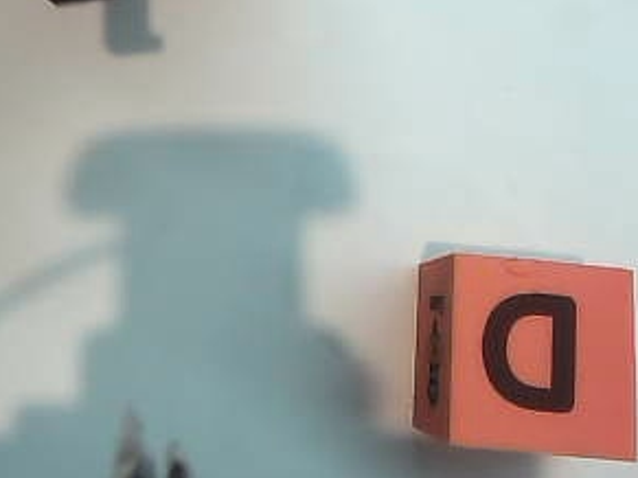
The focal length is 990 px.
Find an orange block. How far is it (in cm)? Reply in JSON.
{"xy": [527, 343], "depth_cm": 27.2}
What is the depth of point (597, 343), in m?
0.272
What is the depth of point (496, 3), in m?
0.347
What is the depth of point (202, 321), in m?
0.320
